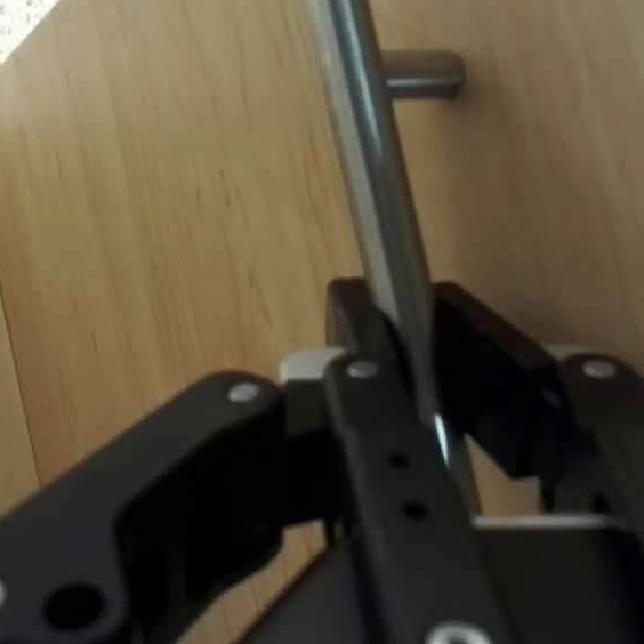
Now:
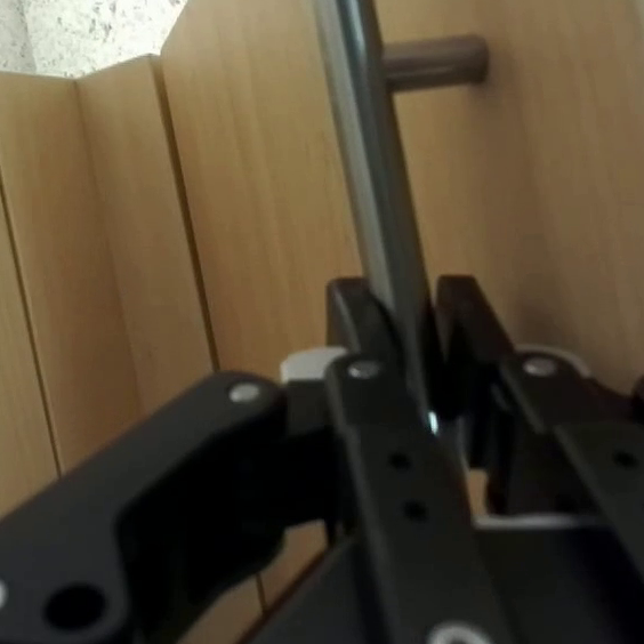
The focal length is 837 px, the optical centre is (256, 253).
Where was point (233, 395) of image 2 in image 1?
on the gripper
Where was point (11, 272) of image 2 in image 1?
out of view
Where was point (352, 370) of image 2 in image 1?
on the gripper
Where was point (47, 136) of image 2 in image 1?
out of view
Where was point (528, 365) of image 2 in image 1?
on the gripper
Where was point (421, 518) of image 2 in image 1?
on the gripper
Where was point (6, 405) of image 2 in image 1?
out of view
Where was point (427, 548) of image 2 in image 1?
on the gripper
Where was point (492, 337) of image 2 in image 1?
on the gripper
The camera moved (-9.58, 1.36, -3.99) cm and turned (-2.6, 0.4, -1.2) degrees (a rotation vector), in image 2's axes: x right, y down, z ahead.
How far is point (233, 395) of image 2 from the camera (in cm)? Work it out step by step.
In image 1: it moves with the camera, so can't triangulate
Estimated depth ≈ 11.8 cm
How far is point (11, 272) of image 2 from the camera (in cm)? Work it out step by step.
In image 1: out of view, so can't triangulate
Estimated depth ≈ 43.2 cm
